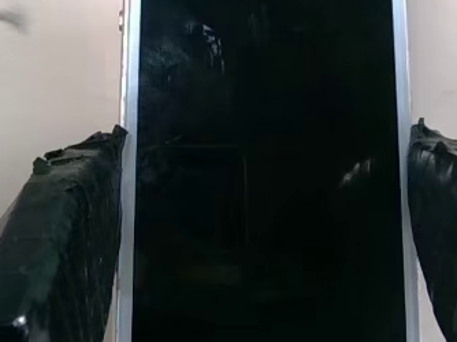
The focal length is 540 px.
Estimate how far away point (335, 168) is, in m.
0.10
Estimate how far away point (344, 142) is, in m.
0.10
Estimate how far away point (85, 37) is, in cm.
11.0
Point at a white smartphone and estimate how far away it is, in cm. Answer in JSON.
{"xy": [263, 126], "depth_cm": 9.8}
